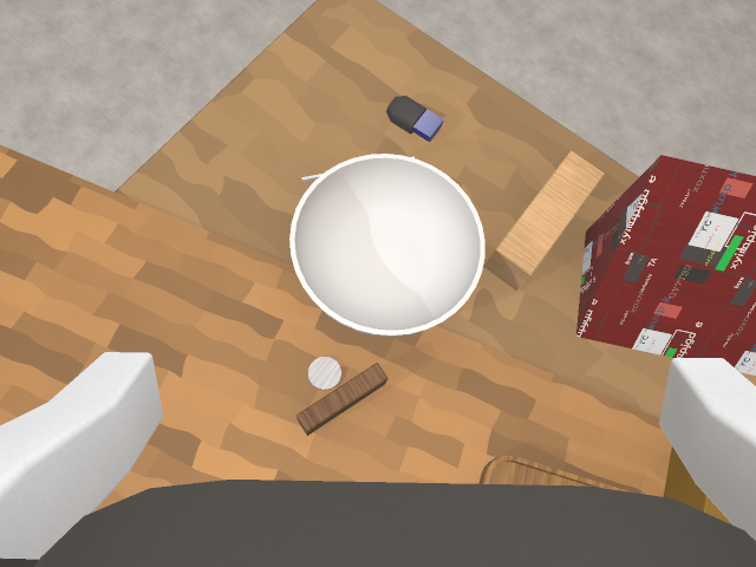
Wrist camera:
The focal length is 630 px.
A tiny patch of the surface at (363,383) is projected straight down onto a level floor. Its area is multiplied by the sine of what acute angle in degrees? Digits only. 90
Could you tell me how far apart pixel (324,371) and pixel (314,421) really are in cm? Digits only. 3.8
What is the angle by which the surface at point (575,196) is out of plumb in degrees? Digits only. 90
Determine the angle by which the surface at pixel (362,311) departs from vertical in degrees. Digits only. 55
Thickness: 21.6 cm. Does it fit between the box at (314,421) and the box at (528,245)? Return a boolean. false
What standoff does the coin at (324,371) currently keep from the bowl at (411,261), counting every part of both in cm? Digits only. 2.6
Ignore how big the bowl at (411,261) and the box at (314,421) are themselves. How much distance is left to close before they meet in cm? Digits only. 1.5
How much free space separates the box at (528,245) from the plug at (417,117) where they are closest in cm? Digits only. 8.2
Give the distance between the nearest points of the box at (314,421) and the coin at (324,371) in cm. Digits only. 0.4
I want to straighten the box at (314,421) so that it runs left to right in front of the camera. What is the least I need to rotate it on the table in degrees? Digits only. 34
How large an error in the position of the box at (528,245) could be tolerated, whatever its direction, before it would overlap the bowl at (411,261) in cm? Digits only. 0.9
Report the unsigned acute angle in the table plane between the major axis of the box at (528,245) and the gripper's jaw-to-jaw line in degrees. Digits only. 54
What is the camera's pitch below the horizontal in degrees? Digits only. 70
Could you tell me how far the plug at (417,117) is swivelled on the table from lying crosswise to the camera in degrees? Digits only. 34
